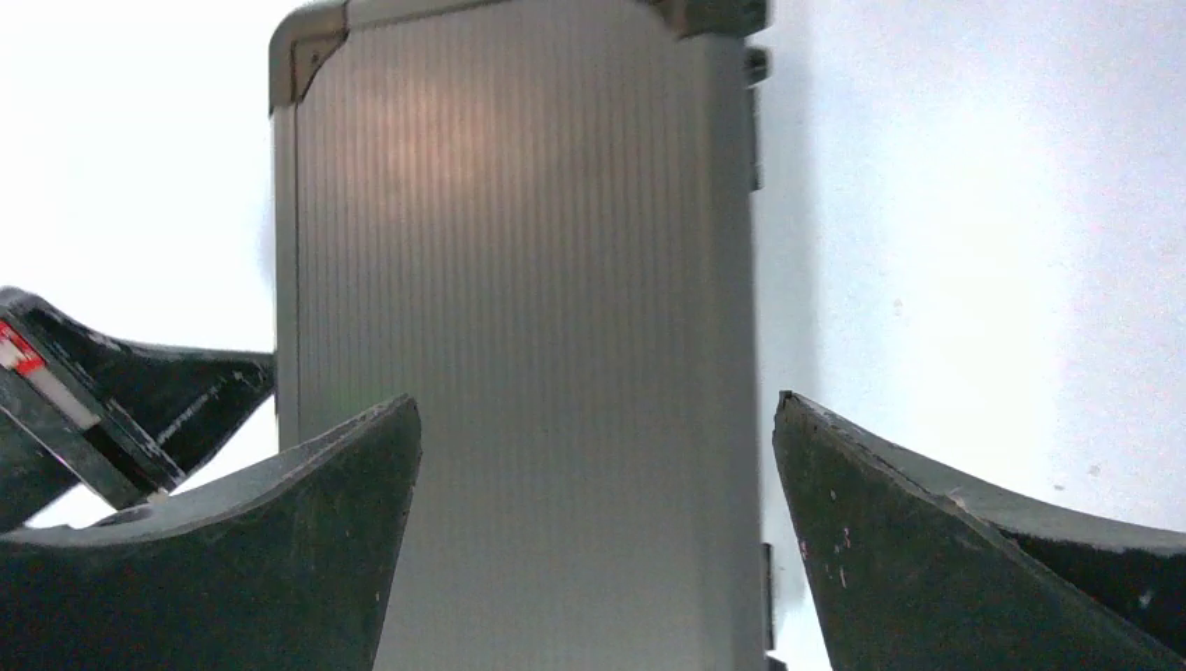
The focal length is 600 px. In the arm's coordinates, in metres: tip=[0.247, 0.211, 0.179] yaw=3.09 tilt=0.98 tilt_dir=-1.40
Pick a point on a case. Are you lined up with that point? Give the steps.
Case: at (516, 157)
Going straight down, the gripper lands at: (655, 396)
Gap right in the picture ~ -0.052 m
Gap up in the picture ~ 0.090 m
Picture right, in the arm's axes = (cos(yaw), sin(yaw)) = (cos(3.09), sin(3.09)) = (-0.999, 0.052)
Picture up, in the arm's axes = (-sin(yaw), cos(yaw)) = (-0.052, -0.999)
Move = gap right * picture right + gap up * picture up = -0.052 * (-0.999, 0.052) + 0.090 * (-0.052, -0.999) = (0.047, -0.093) m
Target = tip + move = (0.247, 0.211) + (0.047, -0.093) = (0.294, 0.118) m
Distance to move = sqrt(0.047**2 + (-0.093)**2) = 0.104 m
Lined up (within 0.02 m)? 0.104 >= 0.02, so no
